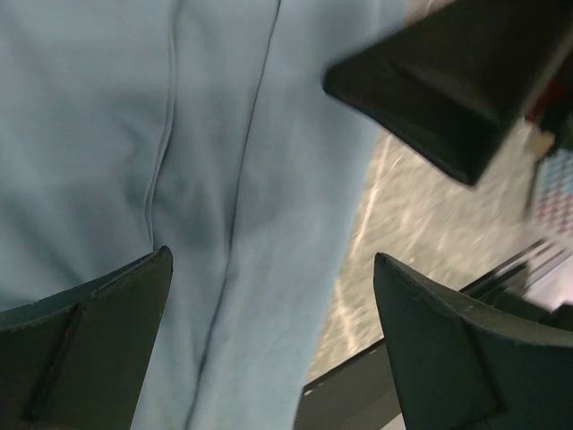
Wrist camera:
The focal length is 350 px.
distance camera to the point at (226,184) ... 20.2 cm
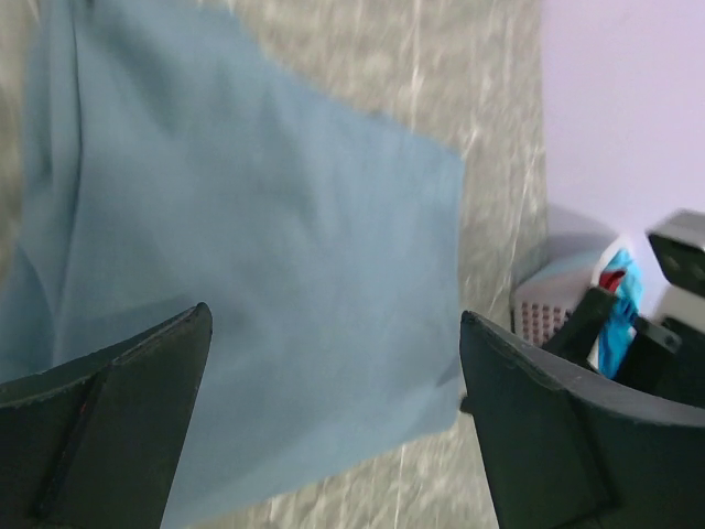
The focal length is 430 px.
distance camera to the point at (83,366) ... 9.1 cm
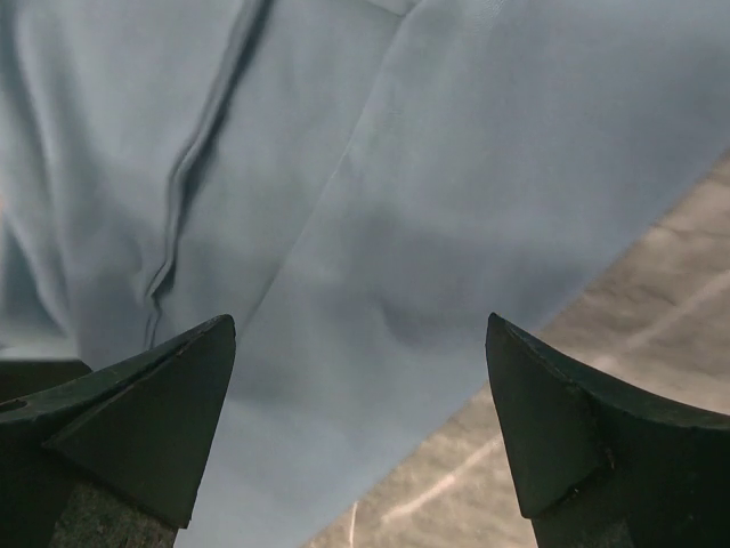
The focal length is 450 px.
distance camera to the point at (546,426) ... 9.5 cm
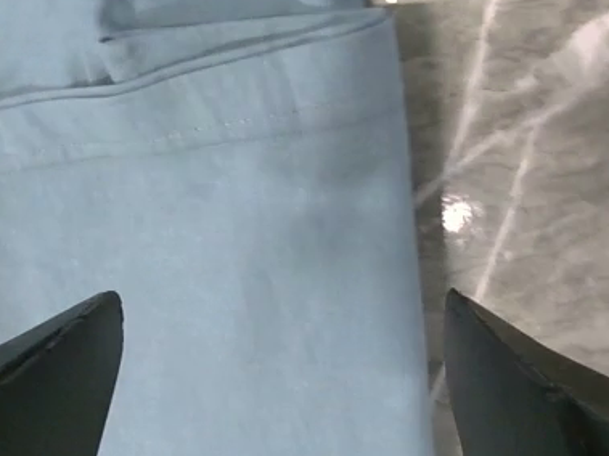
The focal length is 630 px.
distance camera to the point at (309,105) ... 18.6 cm
